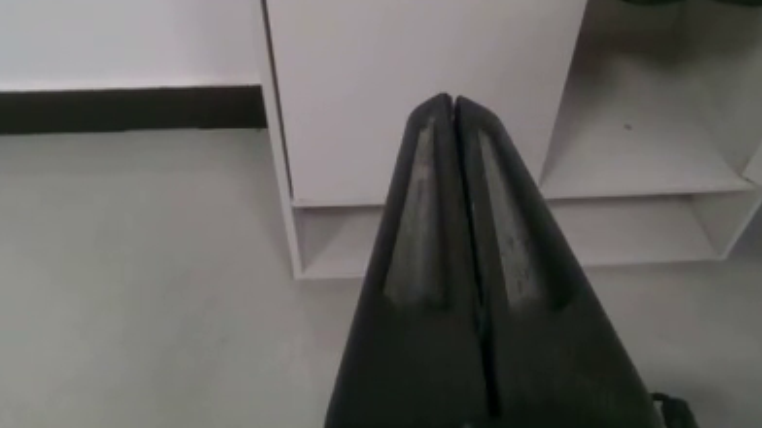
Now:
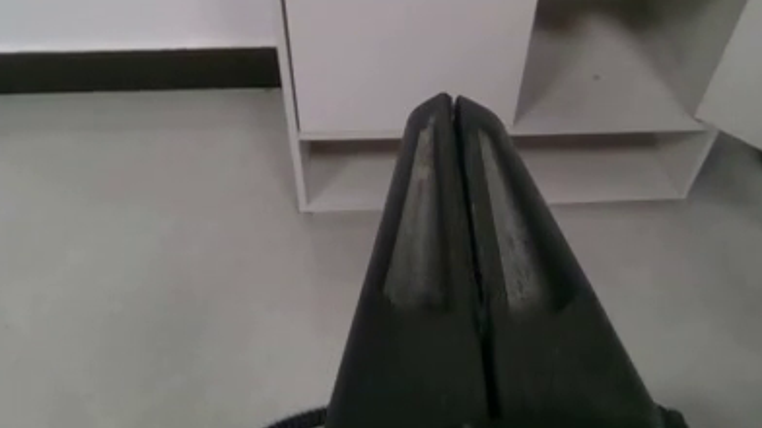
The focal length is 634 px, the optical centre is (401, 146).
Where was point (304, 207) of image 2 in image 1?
[298, 274]
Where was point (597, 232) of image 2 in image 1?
[625, 294]
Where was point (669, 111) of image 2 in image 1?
[712, 169]
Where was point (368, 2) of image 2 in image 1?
[369, 55]
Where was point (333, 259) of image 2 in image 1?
[329, 335]
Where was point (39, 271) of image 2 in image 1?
out of view
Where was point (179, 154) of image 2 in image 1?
[159, 207]
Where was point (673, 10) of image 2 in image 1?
[714, 49]
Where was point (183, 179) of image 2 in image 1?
[163, 238]
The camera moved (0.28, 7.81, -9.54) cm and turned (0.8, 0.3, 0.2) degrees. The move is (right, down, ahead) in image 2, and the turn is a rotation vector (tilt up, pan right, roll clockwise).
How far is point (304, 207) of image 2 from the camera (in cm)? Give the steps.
Same point in image 1: (298, 274)
Lens distortion: small
With the camera's turn undone = (298, 274) rotated by (-0.8, -0.3, -0.2) degrees = (295, 284)
Parallax in y = 284 − 207 = 77 px
Pixels from centre = 284 − 146 = 138 px
Depth = (focal length × move down − pixels from centre × move ahead) / parallax = (634 × 7.81 − 138 × (-9.54)) / 77 = (4951.54 − (-1316.52)) / 77 = 6268.06 / 77 = 81.4 cm
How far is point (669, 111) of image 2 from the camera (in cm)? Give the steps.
Same point in image 1: (712, 169)
Lens distortion: small
With the camera's turn undone = (712, 169) rotated by (-0.8, -0.3, -0.2) degrees = (708, 177)
Parallax in y = 177 − 111 = 66 px
Pixels from centre = 177 − 146 = 31 px
Depth = (focal length × move down − pixels from centre × move ahead) / parallax = (634 × 7.81 − 31 × (-9.54)) / 66 = (4951.54 − (-295.74)) / 66 = 5247.28 / 66 = 79.5 cm
